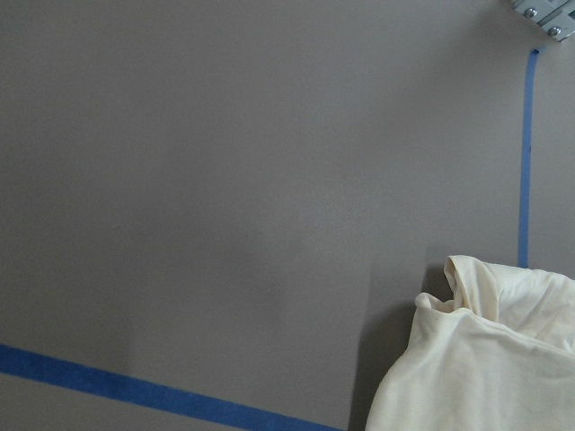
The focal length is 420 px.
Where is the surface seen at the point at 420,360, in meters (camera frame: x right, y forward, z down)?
(0.070, 0.221, 0.075)

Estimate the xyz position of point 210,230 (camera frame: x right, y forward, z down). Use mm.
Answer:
(-39, 212, 6)

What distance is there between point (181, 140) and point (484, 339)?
20.3 centimetres

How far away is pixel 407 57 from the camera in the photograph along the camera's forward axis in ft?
1.000

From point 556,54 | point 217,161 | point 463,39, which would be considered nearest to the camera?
point 217,161

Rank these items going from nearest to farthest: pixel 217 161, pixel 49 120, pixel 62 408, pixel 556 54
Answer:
1. pixel 62 408
2. pixel 49 120
3. pixel 217 161
4. pixel 556 54

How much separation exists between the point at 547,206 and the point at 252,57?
0.255 m

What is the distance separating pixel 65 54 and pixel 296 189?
0.135 meters

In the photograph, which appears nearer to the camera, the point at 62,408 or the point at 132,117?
the point at 62,408

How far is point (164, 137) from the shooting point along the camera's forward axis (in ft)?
0.703

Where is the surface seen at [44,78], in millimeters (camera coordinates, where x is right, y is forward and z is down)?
(-115, 197, -66)

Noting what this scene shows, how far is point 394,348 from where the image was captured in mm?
239

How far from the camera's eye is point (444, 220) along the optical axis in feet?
0.918

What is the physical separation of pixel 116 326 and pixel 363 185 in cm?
15.9

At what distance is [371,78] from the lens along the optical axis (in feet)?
0.934

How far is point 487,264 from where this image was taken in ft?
0.862

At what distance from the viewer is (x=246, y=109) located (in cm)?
23.8

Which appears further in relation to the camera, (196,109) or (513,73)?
(513,73)

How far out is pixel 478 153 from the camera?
1.018 feet

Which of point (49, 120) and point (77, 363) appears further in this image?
point (49, 120)

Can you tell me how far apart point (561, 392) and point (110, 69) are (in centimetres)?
32.2

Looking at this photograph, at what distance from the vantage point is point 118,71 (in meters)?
0.213

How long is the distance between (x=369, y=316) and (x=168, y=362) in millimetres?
112
